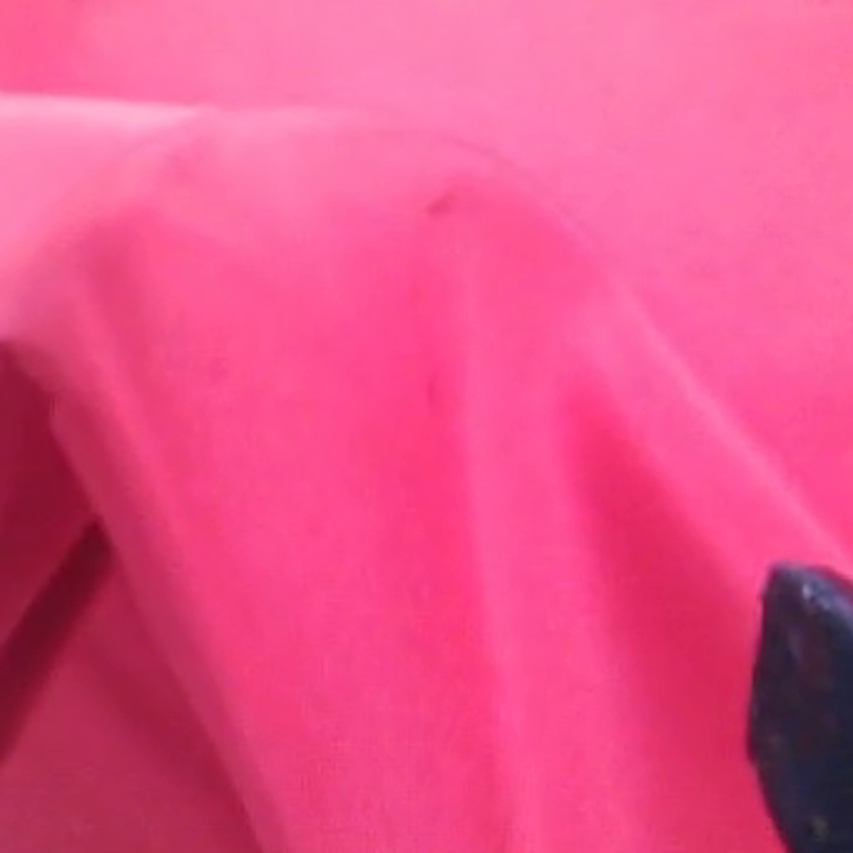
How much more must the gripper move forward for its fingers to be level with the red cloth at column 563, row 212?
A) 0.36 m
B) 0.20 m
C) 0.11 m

C

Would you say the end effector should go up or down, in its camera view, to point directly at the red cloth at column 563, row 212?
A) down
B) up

B

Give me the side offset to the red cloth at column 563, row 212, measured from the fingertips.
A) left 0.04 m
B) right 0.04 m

B

